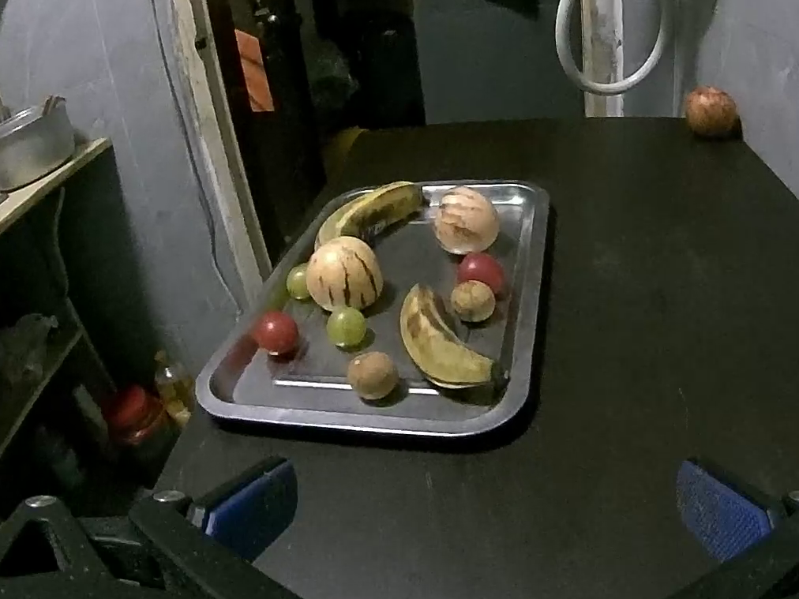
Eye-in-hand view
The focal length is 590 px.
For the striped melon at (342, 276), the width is 0.05 m.
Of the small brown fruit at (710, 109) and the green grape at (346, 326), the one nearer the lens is the green grape.
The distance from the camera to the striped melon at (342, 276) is 0.39 m.
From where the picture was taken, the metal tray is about 0.35 m away.
